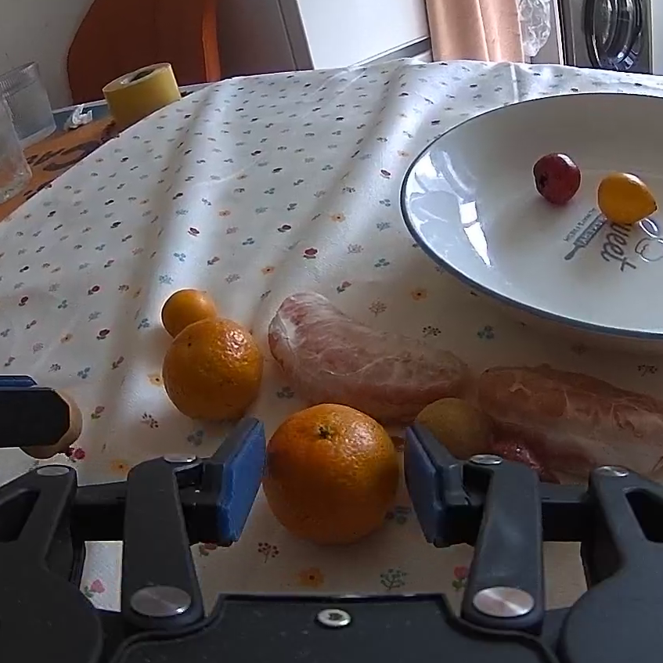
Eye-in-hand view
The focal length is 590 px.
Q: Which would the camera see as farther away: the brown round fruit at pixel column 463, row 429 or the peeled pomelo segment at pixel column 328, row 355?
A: the peeled pomelo segment
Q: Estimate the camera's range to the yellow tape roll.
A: 56.9 centimetres
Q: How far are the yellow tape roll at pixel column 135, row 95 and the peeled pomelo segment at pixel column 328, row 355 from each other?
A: 47.2 centimetres
